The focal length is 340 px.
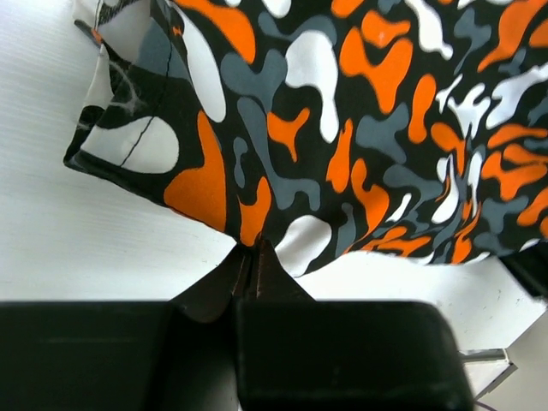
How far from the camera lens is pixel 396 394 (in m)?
0.029

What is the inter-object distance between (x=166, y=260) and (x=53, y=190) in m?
0.092

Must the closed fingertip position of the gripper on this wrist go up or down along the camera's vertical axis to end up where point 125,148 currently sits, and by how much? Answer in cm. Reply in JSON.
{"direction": "up", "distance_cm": 4.7}

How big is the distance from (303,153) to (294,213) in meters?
0.042

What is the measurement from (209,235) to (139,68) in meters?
0.133

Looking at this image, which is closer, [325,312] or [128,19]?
[325,312]

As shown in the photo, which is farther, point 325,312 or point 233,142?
point 233,142

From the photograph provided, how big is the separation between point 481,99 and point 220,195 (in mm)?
248

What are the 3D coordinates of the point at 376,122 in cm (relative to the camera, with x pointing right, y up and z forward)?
(8.0, 6.5, 25.3)

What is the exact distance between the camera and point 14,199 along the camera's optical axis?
0.193 meters

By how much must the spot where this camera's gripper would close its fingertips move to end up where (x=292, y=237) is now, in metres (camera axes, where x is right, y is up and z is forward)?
(0.021, -0.004, 0.095)

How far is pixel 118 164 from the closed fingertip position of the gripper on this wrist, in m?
0.082

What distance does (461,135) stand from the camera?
0.965 ft

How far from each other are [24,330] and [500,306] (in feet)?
2.225

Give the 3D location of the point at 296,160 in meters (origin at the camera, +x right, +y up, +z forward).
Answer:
(0.018, 0.033, 0.231)

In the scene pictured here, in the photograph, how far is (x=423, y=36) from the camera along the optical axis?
0.232m

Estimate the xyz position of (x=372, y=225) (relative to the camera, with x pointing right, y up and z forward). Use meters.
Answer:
(0.085, -0.014, 0.279)

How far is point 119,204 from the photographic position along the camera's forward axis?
21.7cm

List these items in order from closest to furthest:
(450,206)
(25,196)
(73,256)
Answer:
(25,196) < (73,256) < (450,206)

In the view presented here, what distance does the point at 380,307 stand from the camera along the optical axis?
34mm

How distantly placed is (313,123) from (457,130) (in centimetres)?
14.7

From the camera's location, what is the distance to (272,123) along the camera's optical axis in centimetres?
21.6

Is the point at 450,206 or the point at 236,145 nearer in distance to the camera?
the point at 236,145

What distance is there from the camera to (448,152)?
292 mm

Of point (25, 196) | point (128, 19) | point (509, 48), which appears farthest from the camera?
point (509, 48)

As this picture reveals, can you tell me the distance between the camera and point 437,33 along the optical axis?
23.5cm

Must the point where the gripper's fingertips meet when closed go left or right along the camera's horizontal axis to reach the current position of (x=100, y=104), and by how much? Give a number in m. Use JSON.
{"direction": "left", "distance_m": 0.082}
